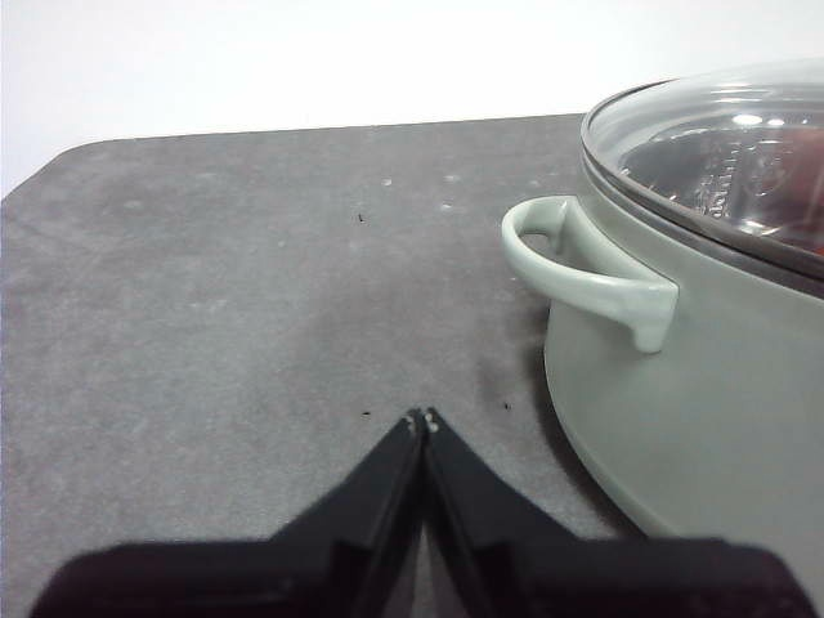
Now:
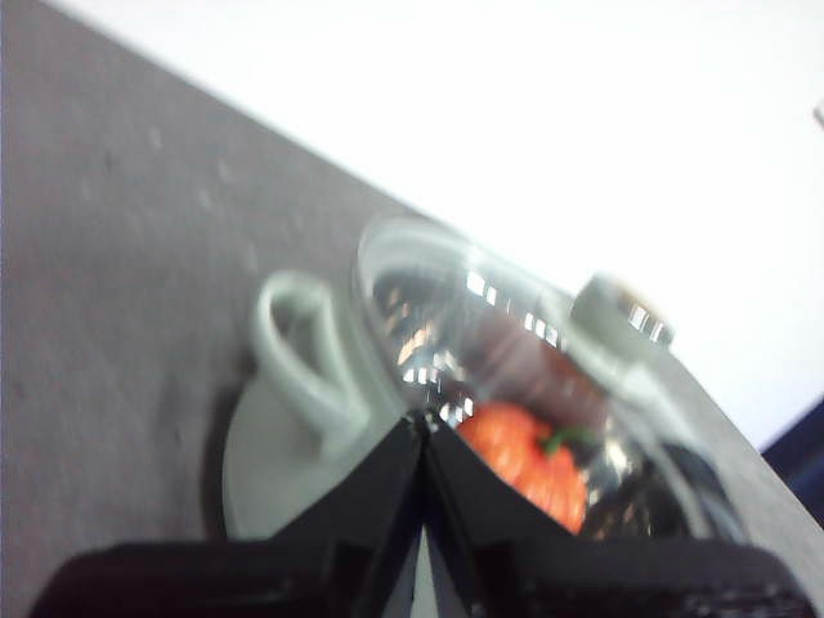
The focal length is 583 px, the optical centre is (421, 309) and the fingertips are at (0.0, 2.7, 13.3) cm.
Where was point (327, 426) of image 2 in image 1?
[631, 311]
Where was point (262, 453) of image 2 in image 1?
[584, 381]
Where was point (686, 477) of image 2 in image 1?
out of view
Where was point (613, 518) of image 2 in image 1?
out of view
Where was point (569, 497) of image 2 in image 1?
out of view
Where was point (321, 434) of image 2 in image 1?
[627, 323]
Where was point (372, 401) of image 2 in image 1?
[676, 268]
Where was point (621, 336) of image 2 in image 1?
out of view
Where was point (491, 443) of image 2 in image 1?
out of view
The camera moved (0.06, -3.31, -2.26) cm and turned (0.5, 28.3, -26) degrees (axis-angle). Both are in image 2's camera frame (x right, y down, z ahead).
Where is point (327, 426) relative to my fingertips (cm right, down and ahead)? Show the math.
In image 1: (631, 311)
Lens distortion: small
Corrected for the turn = (631, 311) rotated by (-0.5, -28.3, 26) degrees = (321, 340)
Shift in y = 340 - 426 = -86 px
Pixels from centre = 340 - 309 = 31 px
Depth = (focal length * move down - pixels from centre * move ahead) / shift = (583 * (-3.31) - 31 * (-2.26)) / (-86) = (-1929.73 - (-70.06)) / (-86) = -1859.67 / (-86) = 21.6 cm
Right of the camera = (x - centre x) * depth / focal length = (327 - 421) * 21.6 / 583 = -3.5 cm
Down from the camera = (y - centre y) * depth / focal length = (426 - 309) * 21.6 / 583 = 4.3 cm
From the fingertips = (right, down, depth) - fingertips = (-3.5, 4.3, 21.6) - (0.0, 2.7, 13.3) = (-3.5, 1.6, 8.3) cm
Would closing now pinch that exact spot? no
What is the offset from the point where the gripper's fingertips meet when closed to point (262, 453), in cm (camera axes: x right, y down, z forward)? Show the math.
In image 1: (584, 381)
Lens distortion: small
Corrected for the turn = (584, 381) rotated by (-0.5, -28.3, 26) degrees = (250, 385)
Shift in y = 385 - 453 = -68 px
Pixels from centre = 385 - 309 = 76 px
Depth = (focal length * move down - pixels from centre * move ahead) / shift = (583 * (-3.31) - 76 * (-2.26)) / (-68) = (-1929.73 - (-171.76)) / (-68) = -1757.97 / (-68) = 25.9 cm
Right of the camera = (x - centre x) * depth / focal length = (262 - 421) * 25.9 / 583 = -7.1 cm
Down from the camera = (y - centre y) * depth / focal length = (453 - 309) * 25.9 / 583 = 6.4 cm
From the fingertips = (right, down, depth) - fingertips = (-7.1, 6.4, 25.9) - (0.0, 2.7, 13.3) = (-7.1, 3.7, 12.6) cm
Would closing now pinch that exact spot? no
